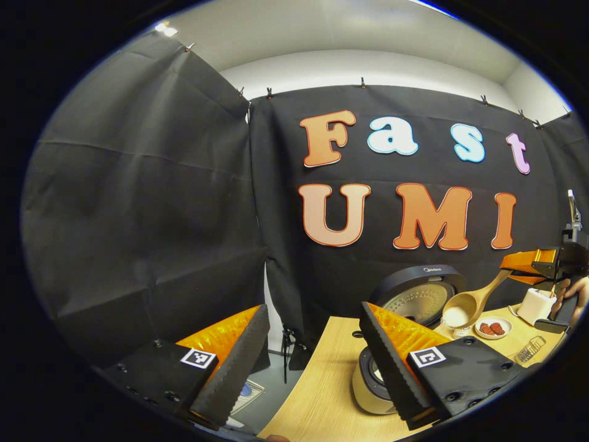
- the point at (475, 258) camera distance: 59.5 centimeters.
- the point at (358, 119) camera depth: 80.4 centimeters.
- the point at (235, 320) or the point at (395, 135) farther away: The point at (395, 135).
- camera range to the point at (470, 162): 59.2 centimeters.
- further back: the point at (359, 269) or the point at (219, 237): The point at (359, 269).
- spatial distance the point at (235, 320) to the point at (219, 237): 65.1 centimeters.
